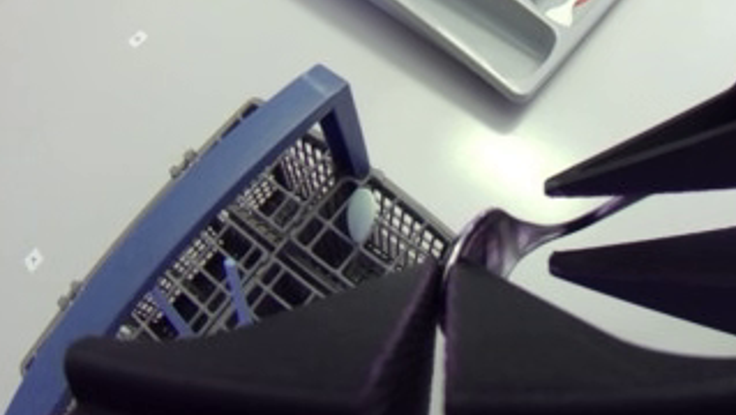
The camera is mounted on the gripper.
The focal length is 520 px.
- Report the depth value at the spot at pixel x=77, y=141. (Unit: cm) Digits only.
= 42.5
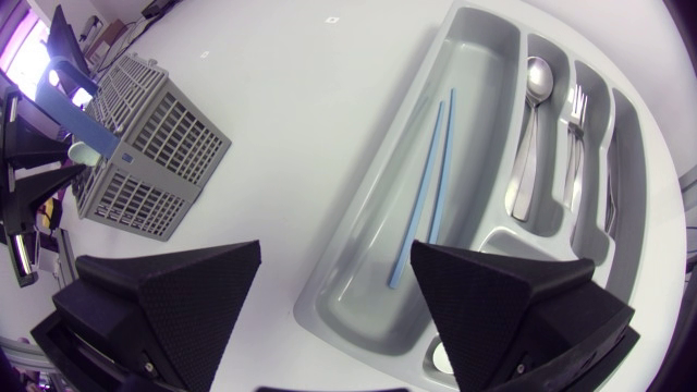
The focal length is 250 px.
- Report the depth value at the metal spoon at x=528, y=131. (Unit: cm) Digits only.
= 18.6
